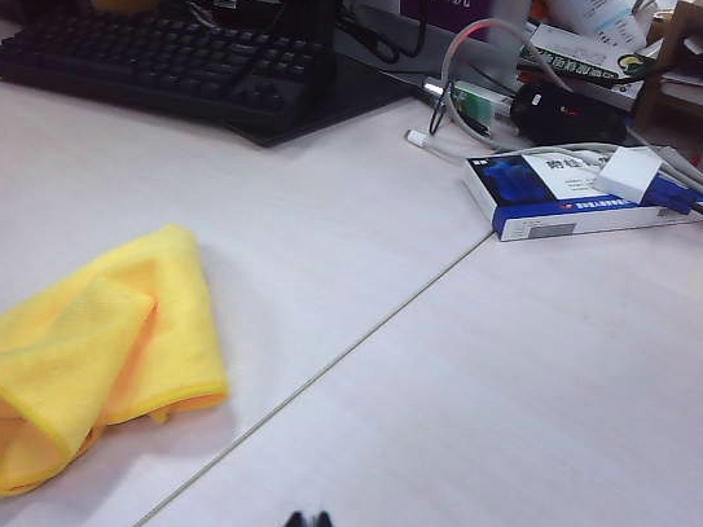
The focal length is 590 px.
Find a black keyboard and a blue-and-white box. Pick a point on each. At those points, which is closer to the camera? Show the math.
Black keyboard: pixel (242, 78), depth ≈ 58.6 cm
Blue-and-white box: pixel (532, 196), depth ≈ 48.7 cm
Comparison: 48.7 < 58.6
Closer to the camera: blue-and-white box
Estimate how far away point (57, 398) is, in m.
0.290
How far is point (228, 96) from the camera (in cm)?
56.3
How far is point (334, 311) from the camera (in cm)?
40.5
